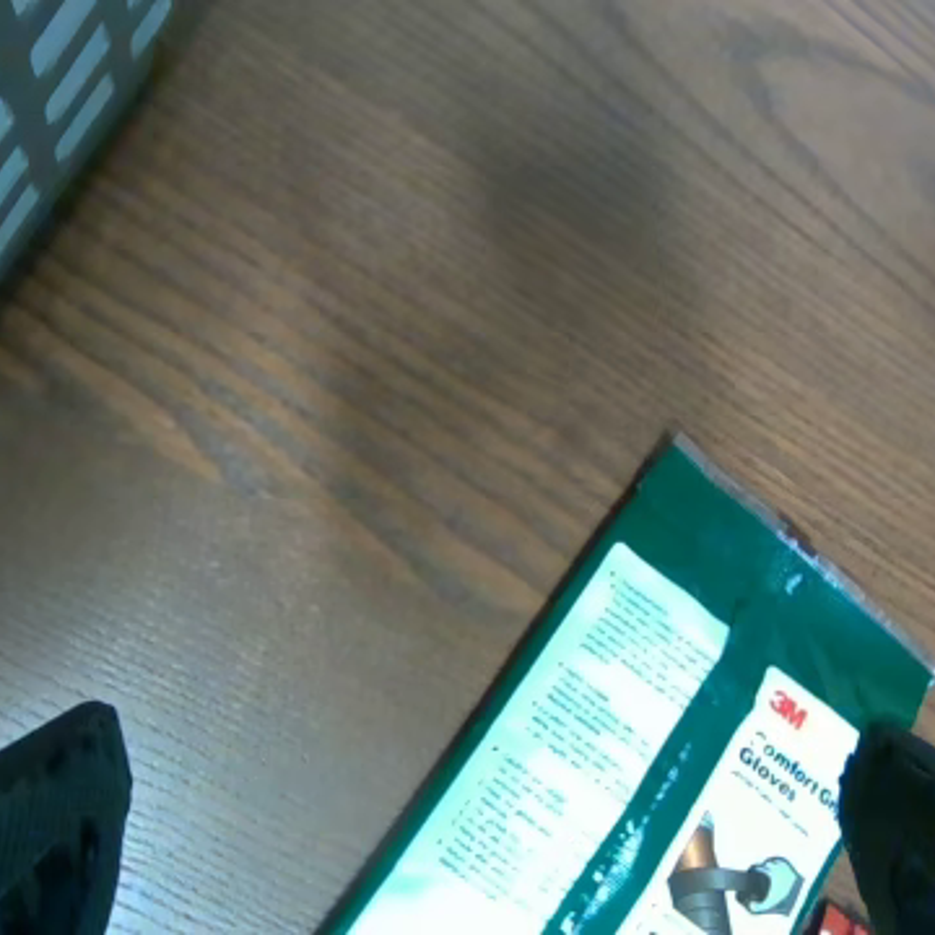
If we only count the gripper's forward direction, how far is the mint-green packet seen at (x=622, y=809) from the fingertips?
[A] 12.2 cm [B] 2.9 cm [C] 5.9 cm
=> [A]
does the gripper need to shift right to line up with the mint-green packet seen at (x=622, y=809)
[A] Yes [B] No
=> [A]
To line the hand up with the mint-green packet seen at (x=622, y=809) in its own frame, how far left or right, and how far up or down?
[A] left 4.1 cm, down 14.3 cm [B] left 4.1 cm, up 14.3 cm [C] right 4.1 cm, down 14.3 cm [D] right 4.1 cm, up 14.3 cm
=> [C]
